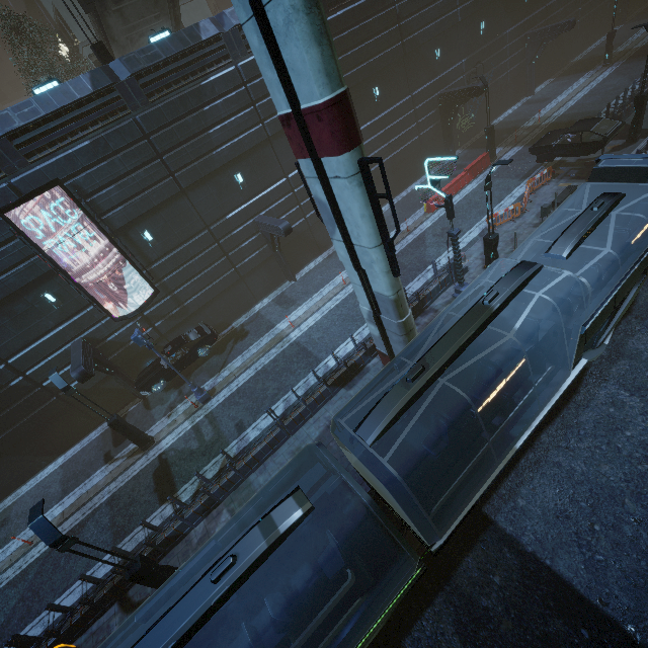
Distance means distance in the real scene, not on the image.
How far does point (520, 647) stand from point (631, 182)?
533 inches

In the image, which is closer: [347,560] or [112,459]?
[347,560]

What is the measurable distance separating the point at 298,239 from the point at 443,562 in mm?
19292

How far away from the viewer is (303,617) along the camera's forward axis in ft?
26.0

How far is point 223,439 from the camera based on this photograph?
14.9m

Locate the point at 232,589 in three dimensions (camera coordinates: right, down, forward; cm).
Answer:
(-158, 459, 560)

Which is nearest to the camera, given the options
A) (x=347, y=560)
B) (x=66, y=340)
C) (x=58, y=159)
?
(x=347, y=560)

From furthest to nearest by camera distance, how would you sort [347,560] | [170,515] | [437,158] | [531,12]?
[531,12]
[170,515]
[437,158]
[347,560]

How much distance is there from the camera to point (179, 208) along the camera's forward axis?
58.7 feet

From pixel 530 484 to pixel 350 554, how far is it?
269 inches

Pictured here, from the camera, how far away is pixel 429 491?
693 cm

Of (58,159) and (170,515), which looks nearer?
(170,515)

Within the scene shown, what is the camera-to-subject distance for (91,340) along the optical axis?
1750 centimetres

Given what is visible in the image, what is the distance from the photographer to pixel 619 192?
9875 mm

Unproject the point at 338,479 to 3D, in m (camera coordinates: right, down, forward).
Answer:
(0.42, 4.43, 9.24)

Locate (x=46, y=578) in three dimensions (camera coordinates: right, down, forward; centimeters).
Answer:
(-1135, 1040, 1323)

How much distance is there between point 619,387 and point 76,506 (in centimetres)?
2331

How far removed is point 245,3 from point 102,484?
1936 centimetres

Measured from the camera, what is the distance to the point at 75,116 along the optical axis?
1466 cm

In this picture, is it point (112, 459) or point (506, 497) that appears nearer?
point (506, 497)

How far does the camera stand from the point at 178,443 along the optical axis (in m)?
15.8

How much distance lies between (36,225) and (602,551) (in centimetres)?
2389

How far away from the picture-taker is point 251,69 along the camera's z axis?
683 inches
